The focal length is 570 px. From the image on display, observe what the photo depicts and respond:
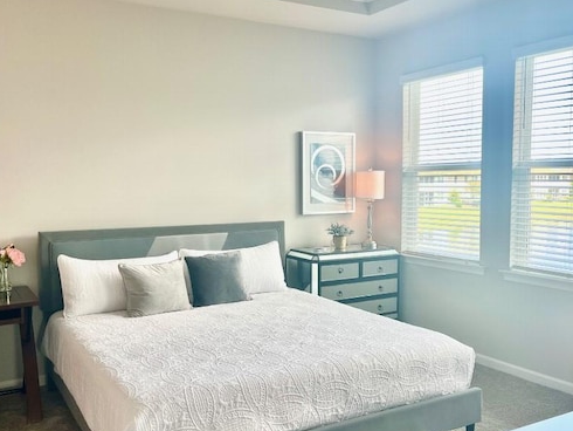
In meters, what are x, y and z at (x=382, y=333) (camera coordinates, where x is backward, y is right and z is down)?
(-3.15, 0.53, 0.65)

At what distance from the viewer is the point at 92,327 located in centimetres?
326

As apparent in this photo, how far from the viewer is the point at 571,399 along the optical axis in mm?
3719

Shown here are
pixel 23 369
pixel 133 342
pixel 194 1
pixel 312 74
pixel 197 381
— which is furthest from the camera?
pixel 312 74

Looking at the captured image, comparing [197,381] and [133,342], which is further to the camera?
[133,342]

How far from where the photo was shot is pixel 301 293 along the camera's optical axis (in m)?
4.30

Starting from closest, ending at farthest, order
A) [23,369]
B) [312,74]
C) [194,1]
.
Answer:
1. [23,369]
2. [194,1]
3. [312,74]

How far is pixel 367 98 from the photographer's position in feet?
17.7

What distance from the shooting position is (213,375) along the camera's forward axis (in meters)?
2.48

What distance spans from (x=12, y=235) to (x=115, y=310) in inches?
35.5

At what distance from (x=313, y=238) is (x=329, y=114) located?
113cm

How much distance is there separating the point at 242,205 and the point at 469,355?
7.62ft

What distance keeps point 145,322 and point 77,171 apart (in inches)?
52.1

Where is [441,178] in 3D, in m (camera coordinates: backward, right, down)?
(-4.80, 1.29, -0.31)

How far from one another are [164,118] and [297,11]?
133 centimetres

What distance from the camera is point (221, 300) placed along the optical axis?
3855 millimetres

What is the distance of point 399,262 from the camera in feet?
16.8

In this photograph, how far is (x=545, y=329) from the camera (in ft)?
13.0

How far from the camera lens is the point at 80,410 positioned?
287 centimetres

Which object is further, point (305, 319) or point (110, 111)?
point (110, 111)

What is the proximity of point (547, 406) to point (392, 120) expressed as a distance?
2747mm

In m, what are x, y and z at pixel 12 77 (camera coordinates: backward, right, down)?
(-3.77, -1.85, -0.93)

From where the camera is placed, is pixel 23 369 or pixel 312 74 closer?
pixel 23 369
